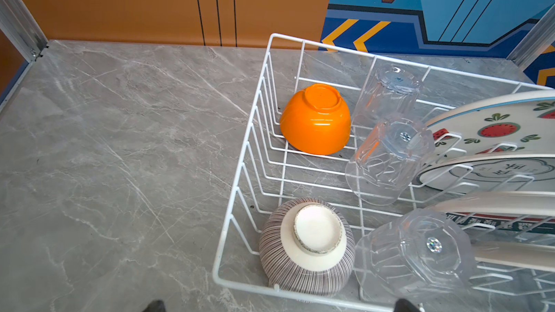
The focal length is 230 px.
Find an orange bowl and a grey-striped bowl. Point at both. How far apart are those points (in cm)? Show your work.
Orange bowl: pixel (315, 122), depth ≈ 34.1 cm
Grey-striped bowl: pixel (322, 283), depth ≈ 22.9 cm
Offset in the image plane ≈ 17.6 cm
Depth offset = 34.1 - 22.9 = 11.2 cm
Total distance = sqrt(offset in the image plane^2 + depth offset^2) = sqrt(17.6^2 + 11.2^2) = 20.9 cm
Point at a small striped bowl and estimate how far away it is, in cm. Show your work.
Pixel: (306, 268)
Edges: (260, 237), (354, 253)
Size in the image = sqrt((354 - 260)^2 + (253 - 237)^2) = 95 px
Real size ≈ 10.0 cm
Distance = focal length * real size / size in the image = 230 * 10.0 / 95 = 24.2 cm
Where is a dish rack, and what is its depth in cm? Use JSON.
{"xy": [279, 173], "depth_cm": 35.8}
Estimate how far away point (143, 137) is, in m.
0.37
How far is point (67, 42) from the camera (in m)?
0.47
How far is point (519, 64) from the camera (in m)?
0.66
